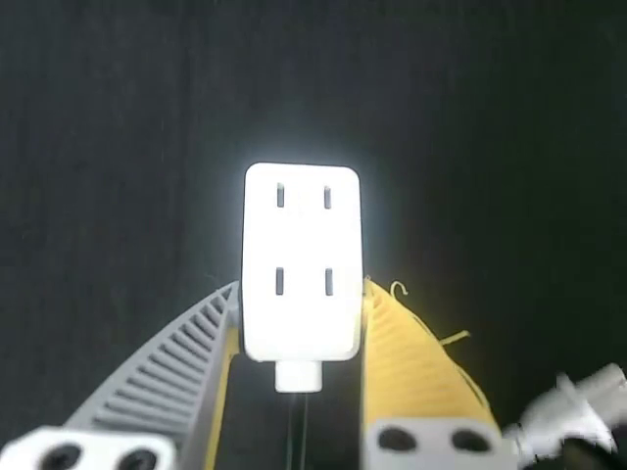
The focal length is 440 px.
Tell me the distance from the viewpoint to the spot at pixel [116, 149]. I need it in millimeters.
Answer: 140 mm from the camera.
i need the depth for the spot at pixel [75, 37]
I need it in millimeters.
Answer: 134 mm from the camera.
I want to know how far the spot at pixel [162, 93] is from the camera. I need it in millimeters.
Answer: 137 mm.
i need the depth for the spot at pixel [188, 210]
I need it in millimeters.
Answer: Close to 143 mm.
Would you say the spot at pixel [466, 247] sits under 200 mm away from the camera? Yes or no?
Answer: yes
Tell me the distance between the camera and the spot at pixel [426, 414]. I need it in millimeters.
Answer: Roughly 83 mm.
